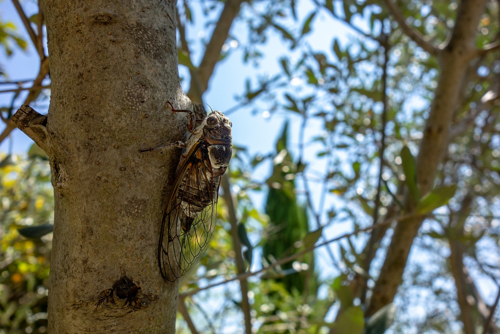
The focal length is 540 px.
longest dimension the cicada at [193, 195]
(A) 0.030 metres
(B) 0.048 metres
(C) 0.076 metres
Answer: (B)
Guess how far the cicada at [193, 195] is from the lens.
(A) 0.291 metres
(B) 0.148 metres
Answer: (B)
